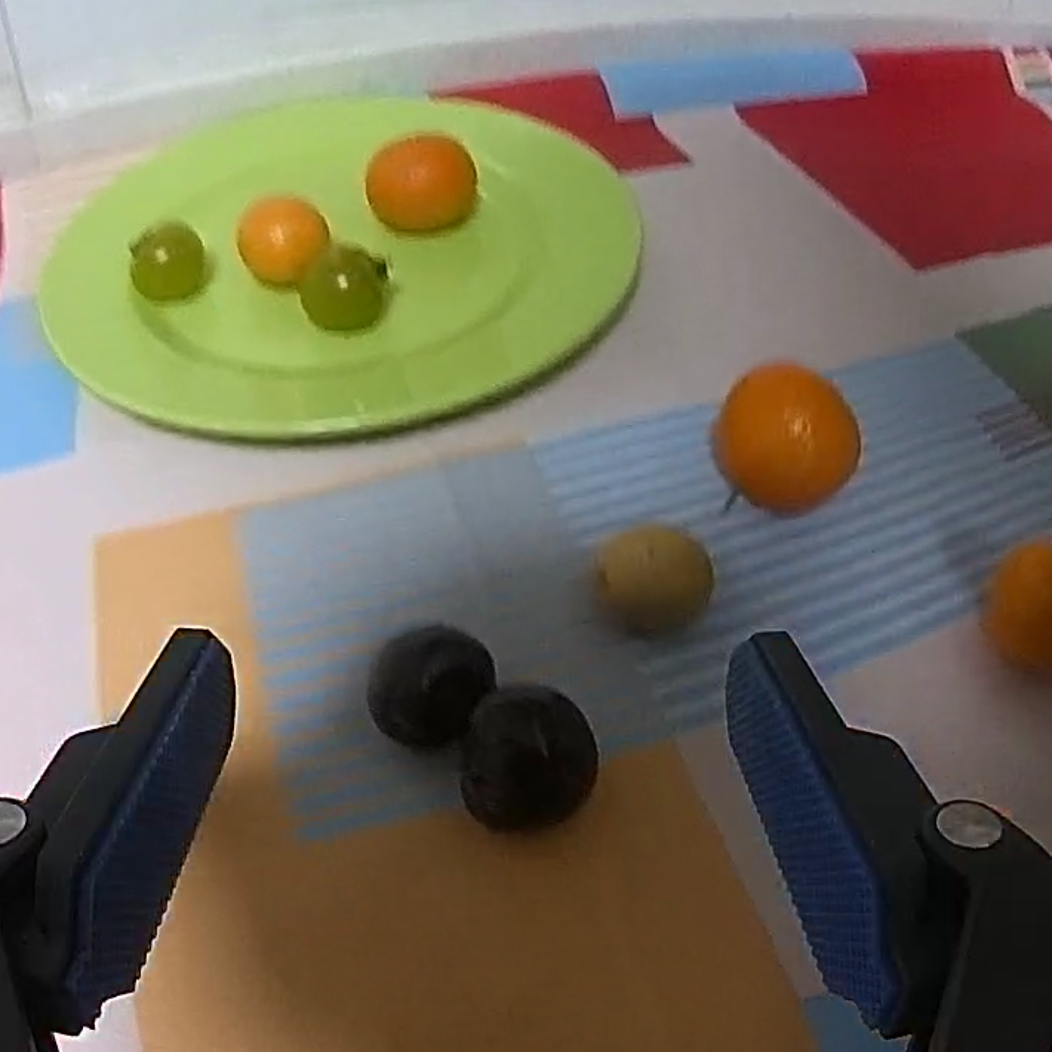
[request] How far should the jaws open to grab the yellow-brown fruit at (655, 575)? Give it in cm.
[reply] ~3.0 centimeters
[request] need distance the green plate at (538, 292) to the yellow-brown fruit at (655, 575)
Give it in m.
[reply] ~0.127 meters
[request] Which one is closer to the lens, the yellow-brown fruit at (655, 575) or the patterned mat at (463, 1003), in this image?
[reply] the patterned mat
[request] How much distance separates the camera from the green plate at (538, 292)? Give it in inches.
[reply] ~11.9 inches
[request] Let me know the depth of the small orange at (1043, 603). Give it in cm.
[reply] ~18.7 centimeters
